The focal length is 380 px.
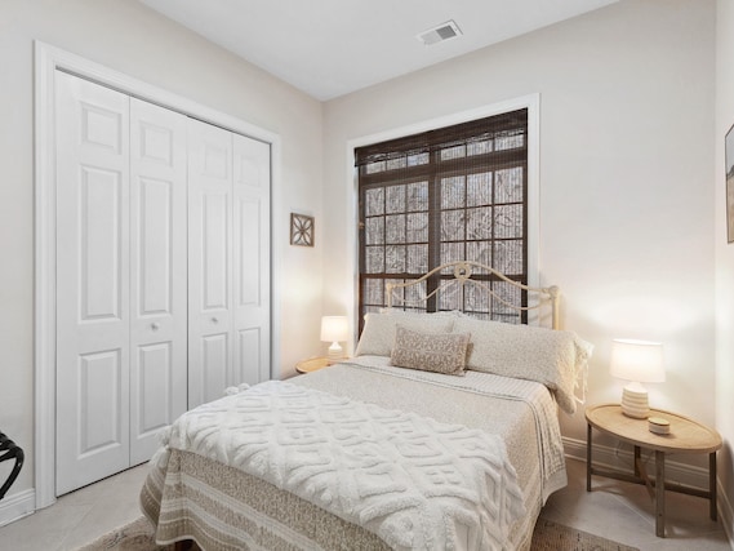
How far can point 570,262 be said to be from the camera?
257 cm

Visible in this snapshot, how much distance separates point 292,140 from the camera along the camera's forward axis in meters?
3.53

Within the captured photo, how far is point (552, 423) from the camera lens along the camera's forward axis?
6.51 ft

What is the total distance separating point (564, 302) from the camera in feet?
8.50

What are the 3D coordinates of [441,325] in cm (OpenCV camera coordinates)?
(53, 36, 267)

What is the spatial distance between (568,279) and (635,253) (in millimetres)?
413

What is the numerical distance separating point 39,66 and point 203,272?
146 cm

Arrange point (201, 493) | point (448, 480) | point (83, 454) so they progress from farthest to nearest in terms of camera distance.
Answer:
1. point (83, 454)
2. point (201, 493)
3. point (448, 480)

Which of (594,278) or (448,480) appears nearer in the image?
(448,480)

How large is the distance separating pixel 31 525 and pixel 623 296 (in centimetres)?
351

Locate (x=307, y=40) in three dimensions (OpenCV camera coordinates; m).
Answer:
(-0.44, -1.76, 2.84)

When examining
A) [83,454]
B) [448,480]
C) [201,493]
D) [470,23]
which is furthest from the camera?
[470,23]

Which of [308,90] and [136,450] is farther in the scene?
[308,90]

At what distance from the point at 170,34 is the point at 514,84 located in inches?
97.2

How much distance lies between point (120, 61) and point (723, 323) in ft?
12.5

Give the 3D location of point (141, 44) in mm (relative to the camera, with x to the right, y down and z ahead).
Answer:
(-1464, -1500, 2472)

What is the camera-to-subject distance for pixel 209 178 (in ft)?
9.47

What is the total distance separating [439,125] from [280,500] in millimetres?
2857

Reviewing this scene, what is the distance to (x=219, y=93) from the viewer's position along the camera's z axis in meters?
2.93

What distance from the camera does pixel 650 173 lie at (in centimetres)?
231

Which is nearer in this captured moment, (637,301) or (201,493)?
(201,493)

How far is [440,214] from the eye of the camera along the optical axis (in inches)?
125

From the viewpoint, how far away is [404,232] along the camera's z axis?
3.37 m
